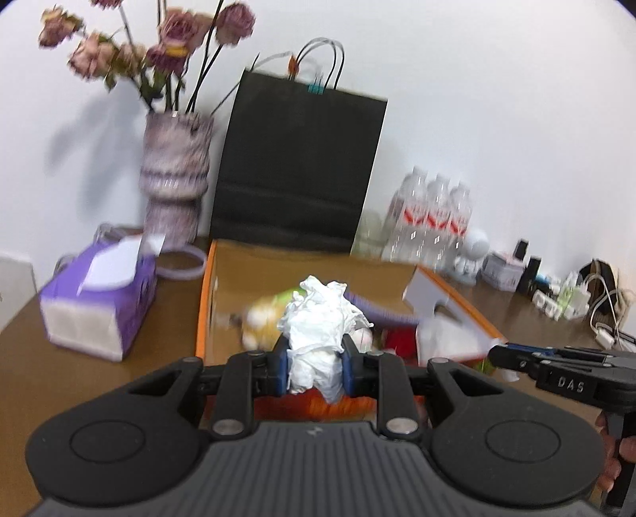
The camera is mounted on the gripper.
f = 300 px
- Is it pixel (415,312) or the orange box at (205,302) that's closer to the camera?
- The orange box at (205,302)
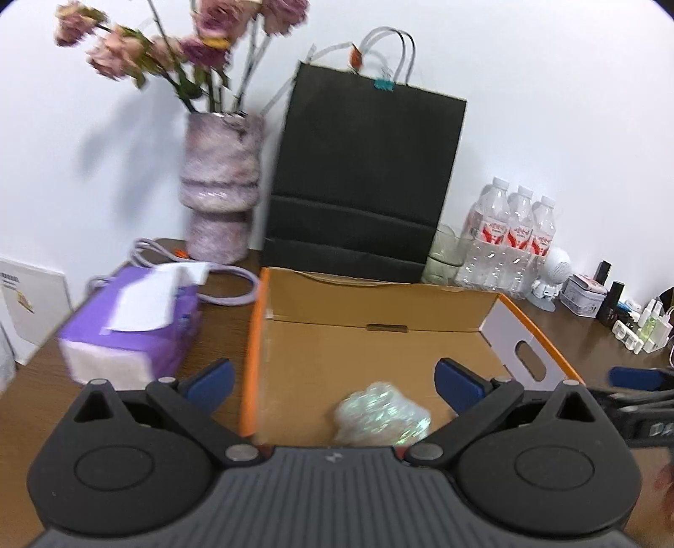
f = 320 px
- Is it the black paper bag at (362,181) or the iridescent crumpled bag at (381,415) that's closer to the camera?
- The iridescent crumpled bag
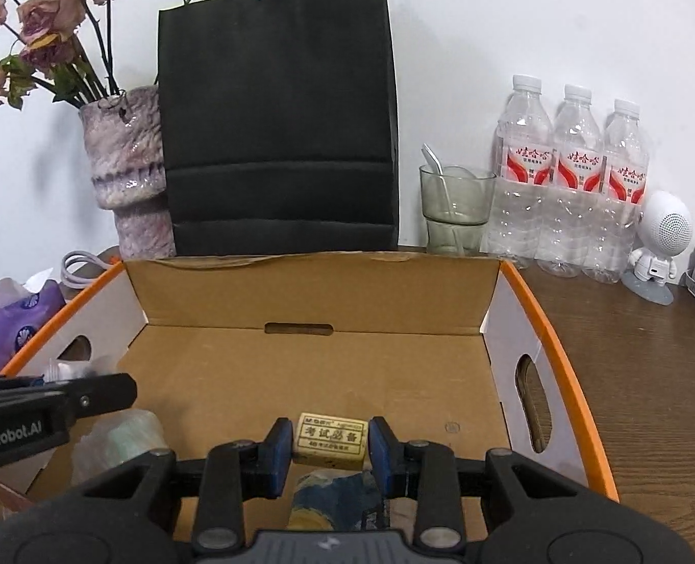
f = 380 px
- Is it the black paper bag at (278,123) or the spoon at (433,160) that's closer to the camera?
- The black paper bag
